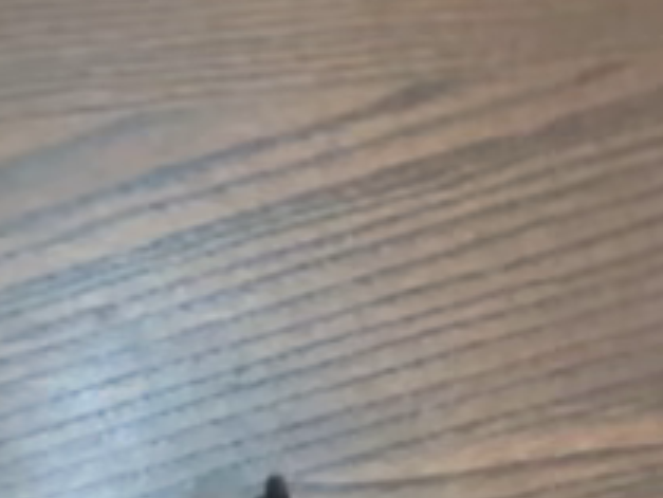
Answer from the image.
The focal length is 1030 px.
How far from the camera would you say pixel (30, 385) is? 28.2 centimeters.
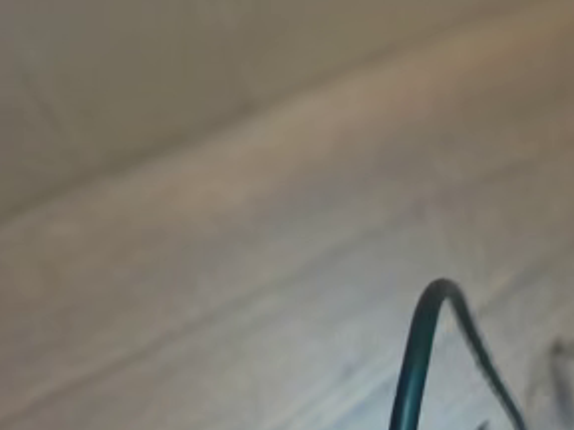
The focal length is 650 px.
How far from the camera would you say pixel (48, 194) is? 59.2 centimeters.
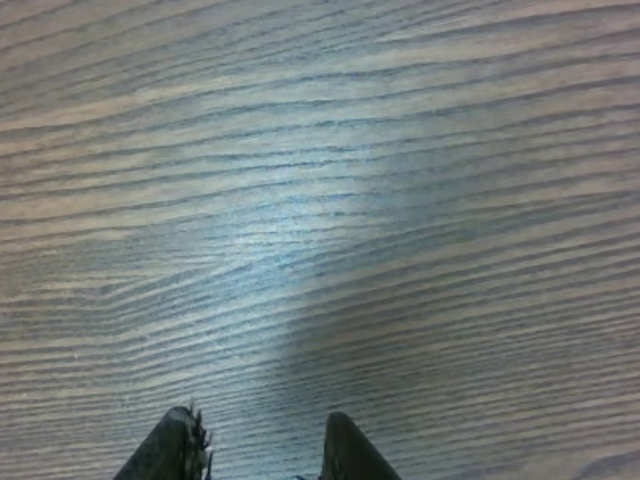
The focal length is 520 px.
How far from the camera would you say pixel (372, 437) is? 19.6 centimeters.
